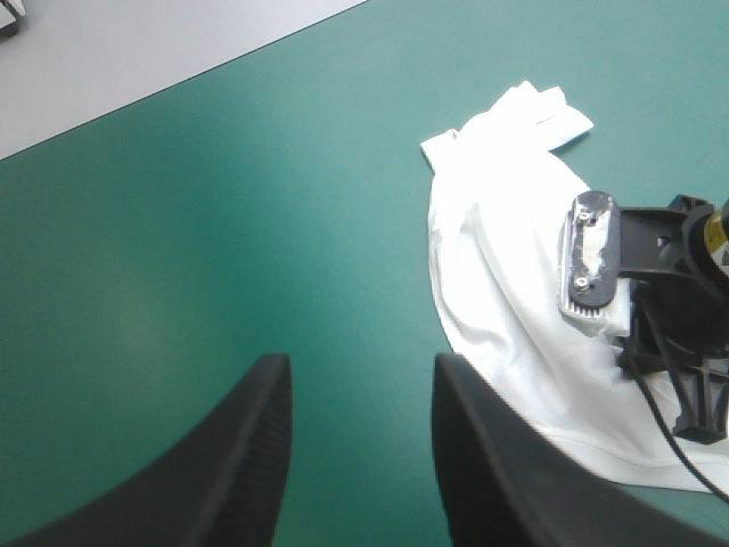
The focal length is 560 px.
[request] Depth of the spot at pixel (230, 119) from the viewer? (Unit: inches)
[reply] 22.9 inches
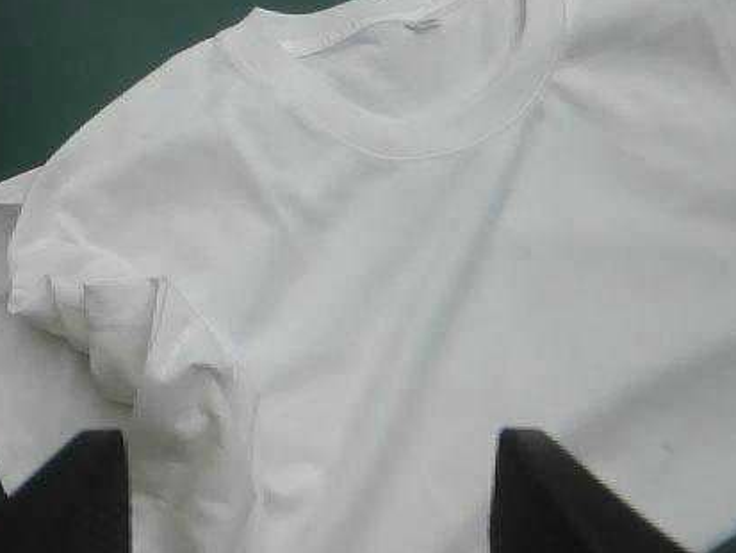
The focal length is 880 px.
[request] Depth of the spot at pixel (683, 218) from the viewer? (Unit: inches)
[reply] 17.3 inches
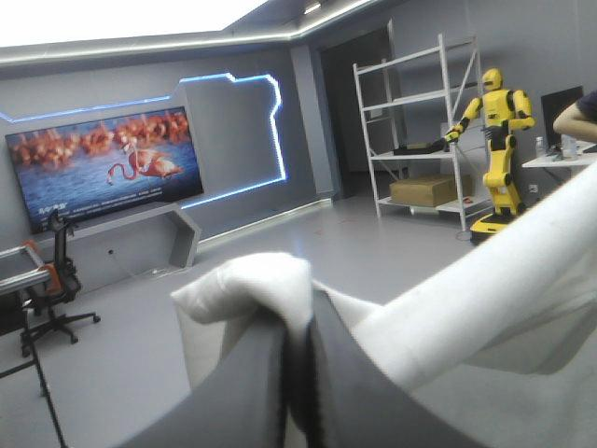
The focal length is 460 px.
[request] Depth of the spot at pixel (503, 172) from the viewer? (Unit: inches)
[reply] 135.9 inches
